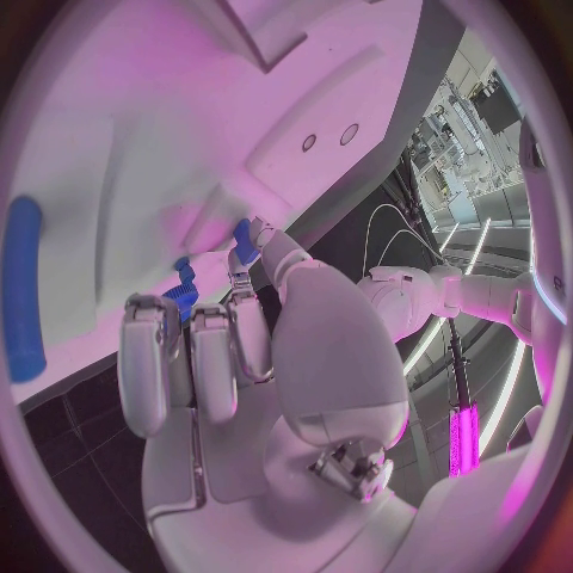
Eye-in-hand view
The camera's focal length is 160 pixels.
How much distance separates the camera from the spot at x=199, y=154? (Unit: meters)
0.06 meters, roughly.
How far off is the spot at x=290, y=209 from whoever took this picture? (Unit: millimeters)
Close to 189 millimeters.
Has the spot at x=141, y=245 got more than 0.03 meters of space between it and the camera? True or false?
true
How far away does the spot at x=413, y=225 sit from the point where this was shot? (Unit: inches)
20 inches or so.
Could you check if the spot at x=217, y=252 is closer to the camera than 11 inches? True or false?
true
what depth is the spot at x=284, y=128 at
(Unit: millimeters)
78 millimeters, roughly.
